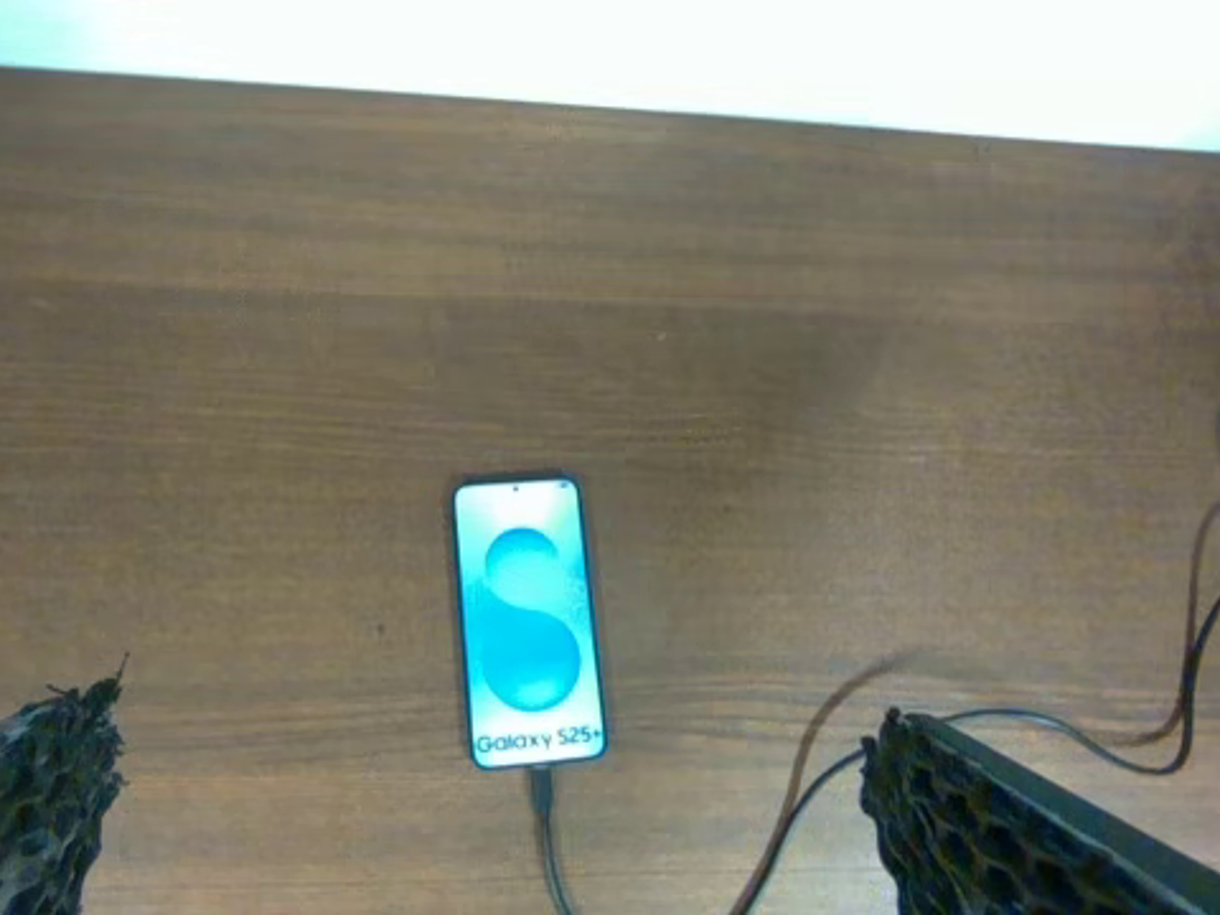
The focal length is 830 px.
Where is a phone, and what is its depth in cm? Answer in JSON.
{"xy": [535, 695], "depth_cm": 46.0}
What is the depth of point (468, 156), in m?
0.55
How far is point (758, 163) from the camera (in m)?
0.58
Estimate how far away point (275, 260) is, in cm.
51.4
